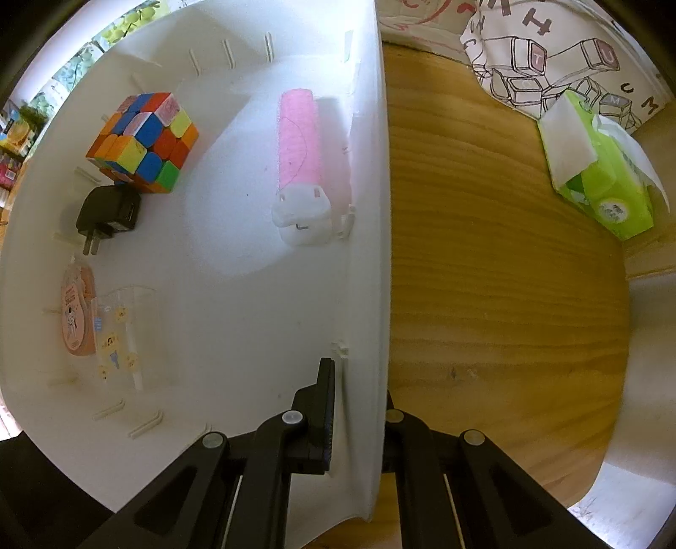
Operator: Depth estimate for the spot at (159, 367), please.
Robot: 11.8 centimetres
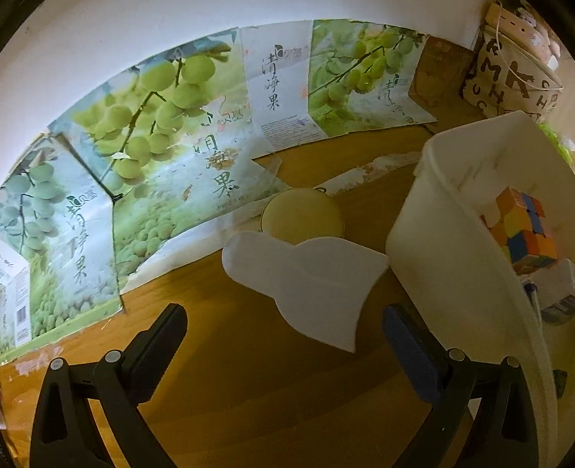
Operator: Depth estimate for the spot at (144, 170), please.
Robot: 17.8 centimetres
